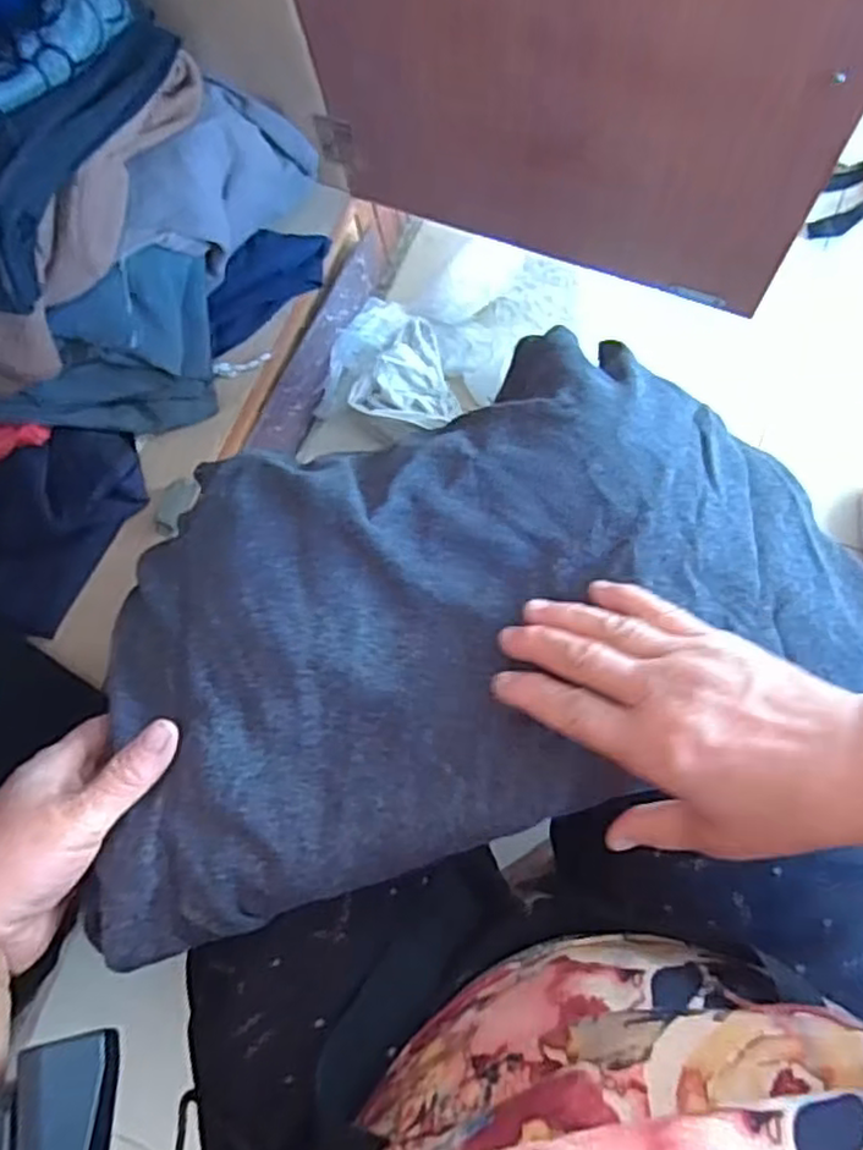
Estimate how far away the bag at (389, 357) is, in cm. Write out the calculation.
Edges: (317, 410), (462, 410)
True span ≈ 16.2 cm
Span in pixels = 462 - 317 = 145 px
Focal length ≈ 810 px
Distance from the camera = focal length * true span / span in pixels = 810 * 16.2 / 145 = 90.5 cm
